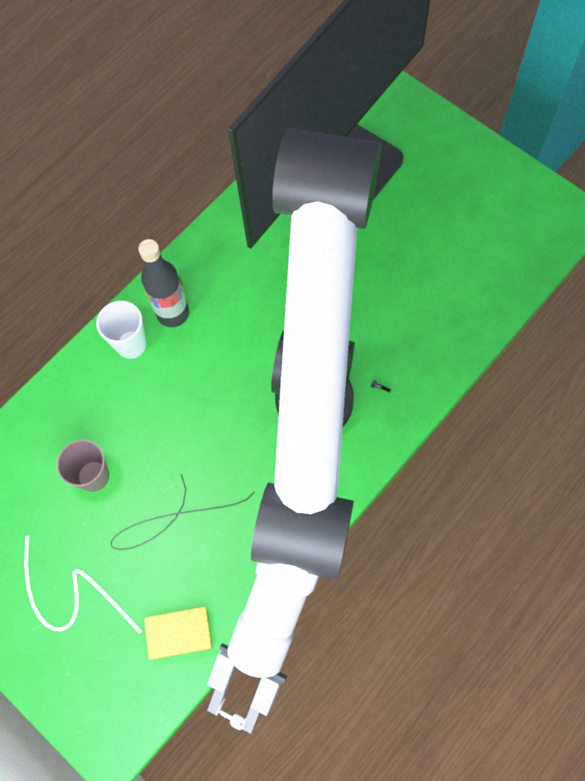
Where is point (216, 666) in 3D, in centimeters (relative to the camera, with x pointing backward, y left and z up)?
(-115.0, 10.0, -36.2)

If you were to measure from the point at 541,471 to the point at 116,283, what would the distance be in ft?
4.015

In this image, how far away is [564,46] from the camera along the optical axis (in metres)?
1.829

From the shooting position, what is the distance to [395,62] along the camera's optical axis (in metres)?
1.546

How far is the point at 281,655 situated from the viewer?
43.95 inches

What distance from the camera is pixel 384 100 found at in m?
1.705

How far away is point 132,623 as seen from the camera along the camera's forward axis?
4.513 feet

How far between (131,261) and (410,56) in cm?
108.2

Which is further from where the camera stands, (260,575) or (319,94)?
(319,94)

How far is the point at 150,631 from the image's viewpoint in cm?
135.1

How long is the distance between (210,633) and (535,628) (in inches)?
38.71

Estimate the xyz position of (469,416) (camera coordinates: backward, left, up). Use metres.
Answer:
(-2.226, -0.450, -0.067)

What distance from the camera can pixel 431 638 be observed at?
204.4 centimetres

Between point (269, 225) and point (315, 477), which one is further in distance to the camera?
point (269, 225)

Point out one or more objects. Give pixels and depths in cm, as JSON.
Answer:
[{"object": "sponge", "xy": [178, 633], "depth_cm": 134.8}, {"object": "key", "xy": [234, 719], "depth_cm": 117.2}]

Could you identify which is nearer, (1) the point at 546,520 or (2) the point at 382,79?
(2) the point at 382,79

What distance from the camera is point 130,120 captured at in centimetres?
257.3

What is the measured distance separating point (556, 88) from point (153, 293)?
1084 mm
